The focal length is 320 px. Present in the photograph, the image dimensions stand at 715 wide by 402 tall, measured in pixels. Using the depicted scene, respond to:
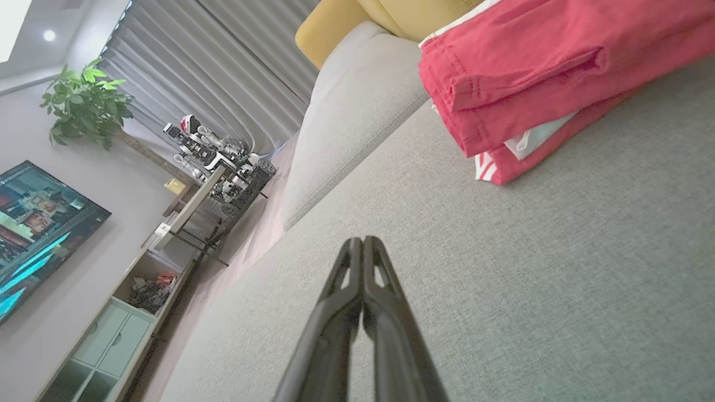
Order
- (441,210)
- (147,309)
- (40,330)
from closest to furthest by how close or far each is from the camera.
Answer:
1. (441,210)
2. (40,330)
3. (147,309)

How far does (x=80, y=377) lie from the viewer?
175.2 centimetres

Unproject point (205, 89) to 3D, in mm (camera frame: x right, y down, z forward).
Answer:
(-1770, -1297, 3812)

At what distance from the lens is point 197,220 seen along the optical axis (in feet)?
11.330

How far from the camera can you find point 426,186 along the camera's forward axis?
1.021 ft

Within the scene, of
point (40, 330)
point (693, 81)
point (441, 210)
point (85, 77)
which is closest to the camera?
point (693, 81)

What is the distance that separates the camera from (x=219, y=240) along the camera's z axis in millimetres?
3073

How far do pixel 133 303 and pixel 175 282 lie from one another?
31.6cm

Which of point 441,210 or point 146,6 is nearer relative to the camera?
point 441,210

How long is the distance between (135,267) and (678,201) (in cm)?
311.0

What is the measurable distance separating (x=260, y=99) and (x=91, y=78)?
1.608 metres

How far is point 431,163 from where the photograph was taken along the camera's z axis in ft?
1.085

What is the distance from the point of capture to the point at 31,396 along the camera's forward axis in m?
1.707

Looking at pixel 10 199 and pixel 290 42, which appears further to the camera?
pixel 290 42

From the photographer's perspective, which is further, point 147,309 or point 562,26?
point 147,309

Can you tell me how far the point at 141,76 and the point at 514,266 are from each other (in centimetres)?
458.3

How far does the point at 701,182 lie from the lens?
0.153 meters

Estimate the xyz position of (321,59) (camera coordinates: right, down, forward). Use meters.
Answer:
(-0.312, -1.230, 2.872)

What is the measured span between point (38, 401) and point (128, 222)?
5.425 feet

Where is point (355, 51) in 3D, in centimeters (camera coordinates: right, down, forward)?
(-0.9, -70.8, 156.8)

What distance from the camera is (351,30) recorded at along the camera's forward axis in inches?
106.31

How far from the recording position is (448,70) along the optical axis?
245mm

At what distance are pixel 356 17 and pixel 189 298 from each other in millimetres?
2638
